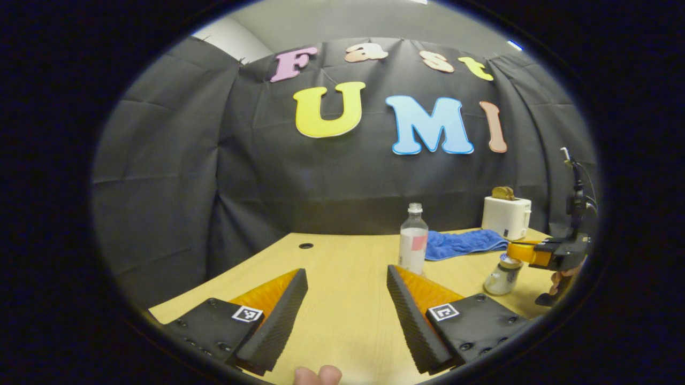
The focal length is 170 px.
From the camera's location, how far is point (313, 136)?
0.697m

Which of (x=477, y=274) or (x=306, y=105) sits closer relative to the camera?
(x=477, y=274)

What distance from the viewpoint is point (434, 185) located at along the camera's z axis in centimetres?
63.5

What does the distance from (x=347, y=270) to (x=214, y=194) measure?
2.806 feet

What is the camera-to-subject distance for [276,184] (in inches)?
29.93

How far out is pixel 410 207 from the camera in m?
0.350

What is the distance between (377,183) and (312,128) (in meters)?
0.392

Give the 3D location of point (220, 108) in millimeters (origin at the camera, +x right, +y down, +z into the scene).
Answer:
(-781, -647, 740)

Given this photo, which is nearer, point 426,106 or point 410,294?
point 410,294

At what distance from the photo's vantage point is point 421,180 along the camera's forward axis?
64.4 cm

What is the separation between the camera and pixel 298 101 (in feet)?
2.263

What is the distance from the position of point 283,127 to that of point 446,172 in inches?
30.11

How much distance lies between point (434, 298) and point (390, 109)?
0.758 m

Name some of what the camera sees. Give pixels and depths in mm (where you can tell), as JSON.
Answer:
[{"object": "small pale teapot", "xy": [502, 278]}, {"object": "table", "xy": [342, 321], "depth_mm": 237}]

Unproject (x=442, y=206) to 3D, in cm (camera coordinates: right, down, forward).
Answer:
(42.4, 4.5, 64.0)

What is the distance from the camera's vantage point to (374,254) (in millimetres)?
534

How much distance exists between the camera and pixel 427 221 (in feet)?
2.167

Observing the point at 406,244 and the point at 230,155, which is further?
the point at 230,155
